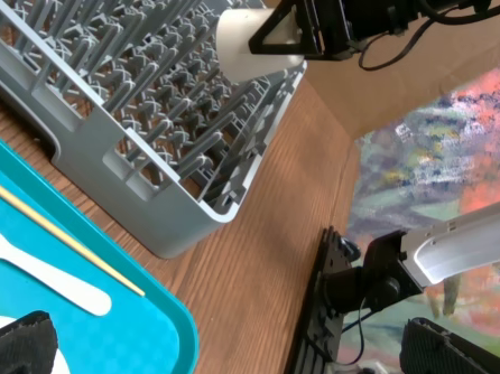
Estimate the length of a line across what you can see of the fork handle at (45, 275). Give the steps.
Actual span ≈ 10.2 cm
Endpoints: (6, 256), (110, 308)
Apparent span = sqrt((110 - 6)^2 + (308 - 256)^2) = 116 px
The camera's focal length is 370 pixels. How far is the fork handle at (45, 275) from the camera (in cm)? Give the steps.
Distance = focal length * actual span / apparent span = 370 * 10.2 / 116 = 32.5 cm
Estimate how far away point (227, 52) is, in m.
0.39
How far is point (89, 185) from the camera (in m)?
0.38
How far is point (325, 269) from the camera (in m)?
0.59
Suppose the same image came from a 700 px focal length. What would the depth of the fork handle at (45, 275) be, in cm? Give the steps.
Distance = focal length * actual span / apparent span = 700 * 10.2 / 116 = 61.6 cm
